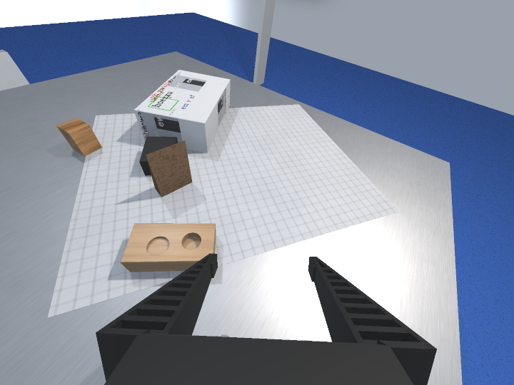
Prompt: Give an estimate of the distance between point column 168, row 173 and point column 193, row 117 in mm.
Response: 121 mm

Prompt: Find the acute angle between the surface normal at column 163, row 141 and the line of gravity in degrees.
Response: 0 degrees

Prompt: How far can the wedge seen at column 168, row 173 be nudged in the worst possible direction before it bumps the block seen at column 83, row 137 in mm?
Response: 149 mm

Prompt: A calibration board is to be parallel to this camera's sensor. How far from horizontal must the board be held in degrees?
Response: 41 degrees

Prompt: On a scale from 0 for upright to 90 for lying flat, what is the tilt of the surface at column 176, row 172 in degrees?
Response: 0 degrees

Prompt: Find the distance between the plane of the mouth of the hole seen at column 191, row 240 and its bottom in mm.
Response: 11 mm

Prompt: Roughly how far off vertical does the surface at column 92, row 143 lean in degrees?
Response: 0 degrees

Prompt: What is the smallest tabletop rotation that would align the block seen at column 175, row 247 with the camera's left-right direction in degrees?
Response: 4 degrees

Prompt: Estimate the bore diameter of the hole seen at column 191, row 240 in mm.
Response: 23 mm

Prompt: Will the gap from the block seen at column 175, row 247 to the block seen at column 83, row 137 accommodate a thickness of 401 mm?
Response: no

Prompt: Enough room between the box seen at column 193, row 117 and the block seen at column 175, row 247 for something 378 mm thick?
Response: no

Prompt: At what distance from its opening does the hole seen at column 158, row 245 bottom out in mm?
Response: 4 mm

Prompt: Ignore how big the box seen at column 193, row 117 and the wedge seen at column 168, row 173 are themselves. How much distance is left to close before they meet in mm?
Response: 67 mm

